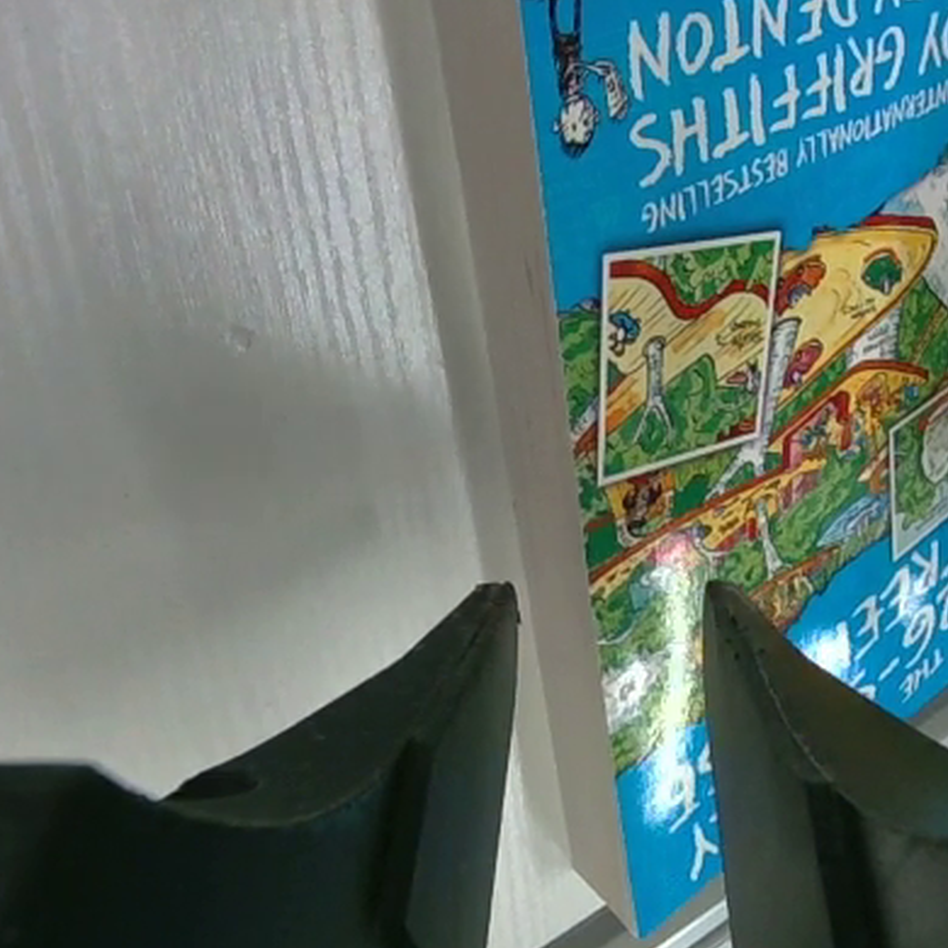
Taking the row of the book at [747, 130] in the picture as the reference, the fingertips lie below it.
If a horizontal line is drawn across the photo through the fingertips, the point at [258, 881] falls below it.
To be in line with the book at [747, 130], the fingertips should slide 2.1 cm to the right.
